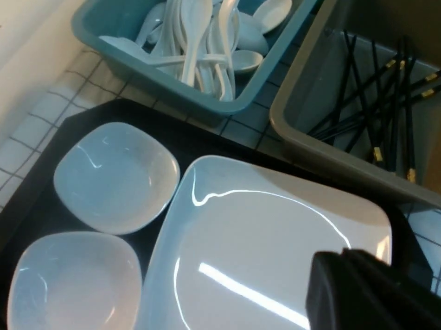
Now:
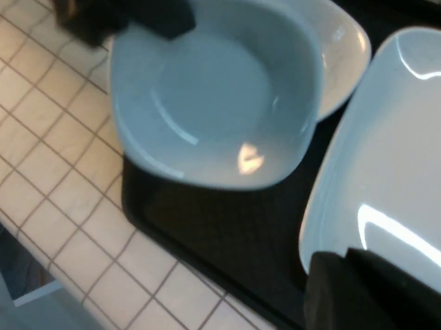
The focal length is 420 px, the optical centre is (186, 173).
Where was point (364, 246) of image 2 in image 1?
[190, 326]
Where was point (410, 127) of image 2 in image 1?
[214, 227]
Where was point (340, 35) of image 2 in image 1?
[159, 159]
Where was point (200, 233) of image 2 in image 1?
out of view
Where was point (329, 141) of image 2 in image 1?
[159, 243]
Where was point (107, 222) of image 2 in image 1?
out of view
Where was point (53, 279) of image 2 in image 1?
out of view
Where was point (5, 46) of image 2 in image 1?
out of view
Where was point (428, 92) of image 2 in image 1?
[224, 200]
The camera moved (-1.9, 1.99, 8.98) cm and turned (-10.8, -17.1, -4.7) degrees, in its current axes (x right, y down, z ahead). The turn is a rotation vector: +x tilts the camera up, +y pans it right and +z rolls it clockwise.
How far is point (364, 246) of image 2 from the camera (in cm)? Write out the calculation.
Same point in image 1: (190, 326)
Lens distortion: small
With the camera's turn undone = (190, 326) rotated by (10.8, 17.1, 4.7) degrees = (307, 250)
Disparity in x = 307 - 364 = -57 px
Pixels from centre = 307 - 186 = 121 px
Depth = (focal length * move right - pixels from centre * move ahead) / disparity = (420 * (-1.9) - 121 * 8.98) / (-57) = (-798 - 1086.58) / (-57) = -1884.58 / (-57) = 33.1 cm
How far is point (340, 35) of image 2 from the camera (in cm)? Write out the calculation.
Same point in image 1: (159, 159)
Lens distortion: small
With the camera's turn undone = (159, 159) rotated by (10.8, 17.1, 4.7) degrees = (292, 79)
Disparity in x = 292 - 340 = -48 px
Pixels from centre = 292 - 186 = 106 px
Depth = (focal length * move right - pixels from centre * move ahead) / disparity = (420 * (-1.9) - 106 * 8.98) / (-48) = (-798 - 951.88) / (-48) = -1749.88 / (-48) = 36.5 cm
